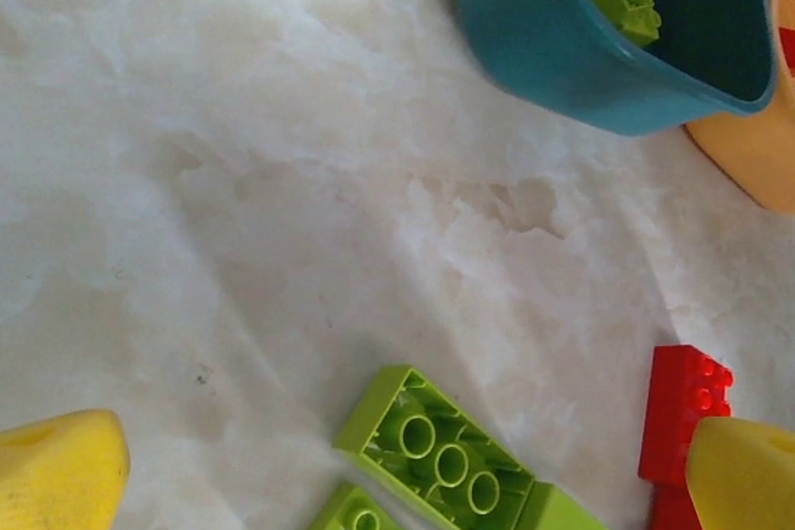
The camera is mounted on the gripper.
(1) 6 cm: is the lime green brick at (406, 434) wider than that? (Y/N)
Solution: N
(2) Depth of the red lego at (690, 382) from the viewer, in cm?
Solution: Around 25.8 cm.
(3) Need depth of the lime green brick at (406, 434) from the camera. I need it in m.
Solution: The camera is 0.180 m from the lime green brick at (406, 434).
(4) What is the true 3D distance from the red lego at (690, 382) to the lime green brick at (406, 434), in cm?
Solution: approx 15.3 cm
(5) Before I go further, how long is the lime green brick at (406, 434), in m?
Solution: Maybe 0.065 m.
